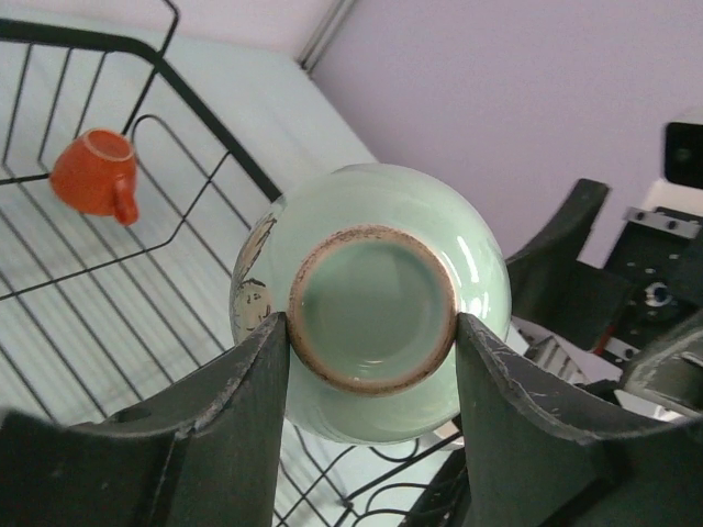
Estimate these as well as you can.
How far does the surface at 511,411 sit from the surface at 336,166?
721 millimeters

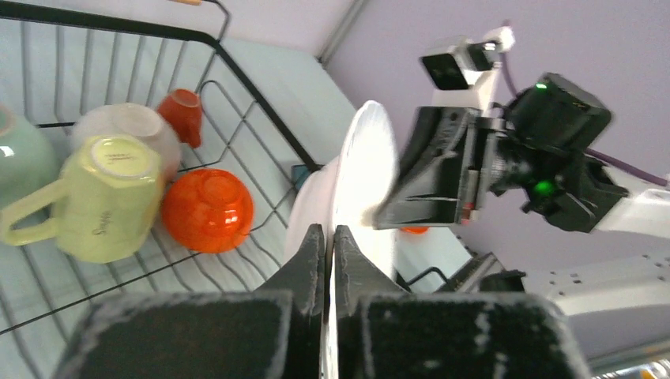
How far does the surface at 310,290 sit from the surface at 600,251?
834 millimeters

